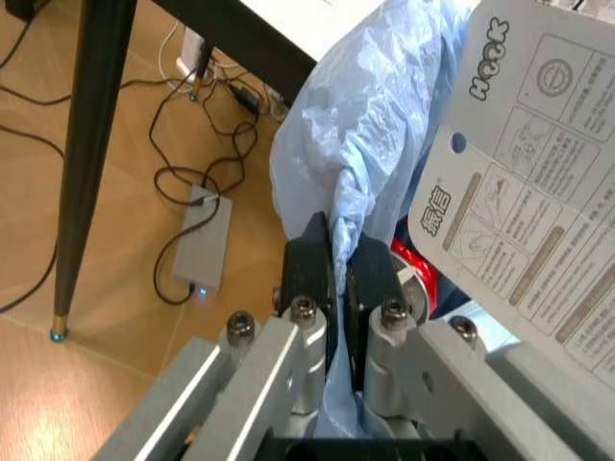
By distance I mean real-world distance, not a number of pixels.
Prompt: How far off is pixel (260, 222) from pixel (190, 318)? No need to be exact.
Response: roughly 37 centimetres

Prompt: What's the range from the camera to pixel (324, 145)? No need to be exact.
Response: Somewhere near 11 centimetres.

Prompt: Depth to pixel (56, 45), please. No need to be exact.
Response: About 104 centimetres.

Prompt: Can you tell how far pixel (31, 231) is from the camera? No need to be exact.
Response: 79 centimetres from the camera.

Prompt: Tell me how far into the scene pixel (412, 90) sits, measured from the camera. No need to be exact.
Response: That's 12 centimetres.

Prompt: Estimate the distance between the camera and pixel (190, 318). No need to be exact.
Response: Maybe 89 centimetres.

